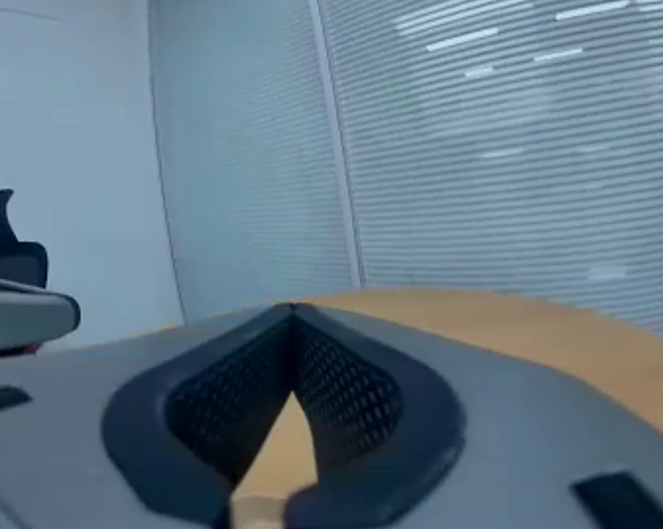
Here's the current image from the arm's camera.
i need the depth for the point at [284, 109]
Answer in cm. approximately 93.3 centimetres
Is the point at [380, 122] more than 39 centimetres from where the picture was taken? yep
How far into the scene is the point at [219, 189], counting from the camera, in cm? approximately 121.3 centimetres
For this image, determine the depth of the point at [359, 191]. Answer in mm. approximately 913 millimetres
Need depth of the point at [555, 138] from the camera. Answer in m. approximately 0.611 metres
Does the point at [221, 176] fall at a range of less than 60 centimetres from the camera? nope
